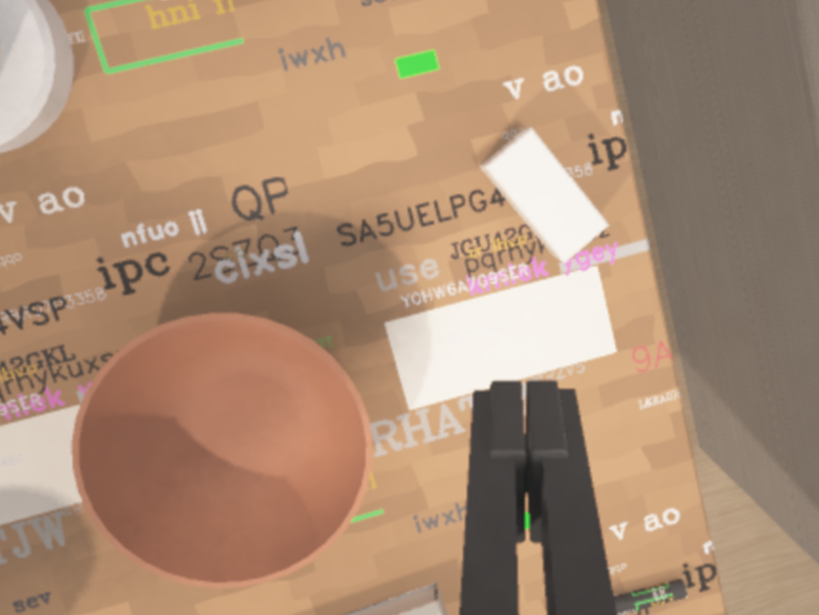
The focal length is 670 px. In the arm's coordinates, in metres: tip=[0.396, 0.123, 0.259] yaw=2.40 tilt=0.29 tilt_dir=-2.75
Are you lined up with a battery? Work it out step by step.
Battery: at (650, 596)
Spot straight below the gripper: (462, 279)
Gap right in the image: about 0.104 m
Gap up in the image: about -0.185 m
Image right, in the arm's axes = (cos(yaw), sin(yaw)) = (cos(2.40), sin(2.40)) = (-0.737, 0.675)
Image up, in the arm's axes = (-sin(yaw), cos(yaw)) = (-0.675, -0.737)
Move = gap right * image right + gap up * image up = 0.104 * (-0.737, 0.675) + (-0.185) * (-0.675, -0.737) = (0.048, 0.207) m
New position = tip + move = (0.396, 0.123) + (0.048, 0.207) = (0.444, 0.330) m
Distance to move = sqrt(0.048^2 + 0.207^2) = 0.212 m
Lined up (within 0.02 m)? 0.212 >= 0.02, so no
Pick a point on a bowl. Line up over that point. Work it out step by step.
Bowl: at (221, 450)
Spot straight below the gripper: (462, 279)
Gap right in the image: about -0.126 m
Gap up in the image: about -0.086 m
Image right, in the arm's axes = (cos(yaw), sin(yaw)) = (cos(2.40), sin(2.40)) = (-0.737, 0.675)
Image up, in the arm's axes = (-sin(yaw), cos(yaw)) = (-0.675, -0.737)
Move = gap right * image right + gap up * image up = -0.126 * (-0.737, 0.675) + (-0.086) * (-0.675, -0.737) = (0.151, -0.022) m
New position = tip + move = (0.396, 0.123) + (0.151, -0.022) = (0.547, 0.101) m
Distance to move = sqrt(0.151^2 + (-0.022)^2) = 0.153 m
Lined up before the move (within 0.02 m)? 0.153 >= 0.02, so no
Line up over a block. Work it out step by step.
Block: at (543, 195)
Spot straight below the gripper: (462, 279)
Gap right in the image: about 0.038 m
Gap up in the image: about 0.046 m
Image right, in the arm's axes = (cos(yaw), sin(yaw)) = (cos(2.40), sin(2.40)) = (-0.737, 0.675)
Image up, in the arm's axes = (-sin(yaw), cos(yaw)) = (-0.675, -0.737)
Move = gap right * image right + gap up * image up = 0.038 * (-0.737, 0.675) + 0.046 * (-0.675, -0.737) = (-0.059, -0.008) m
New position = tip + move = (0.396, 0.123) + (-0.059, -0.008) = (0.337, 0.115) m
Distance to move = sqrt((-0.059)^2 + (-0.008)^2) = 0.060 m
Lined up before the move (within 0.02 m)? 0.060 >= 0.02, so no
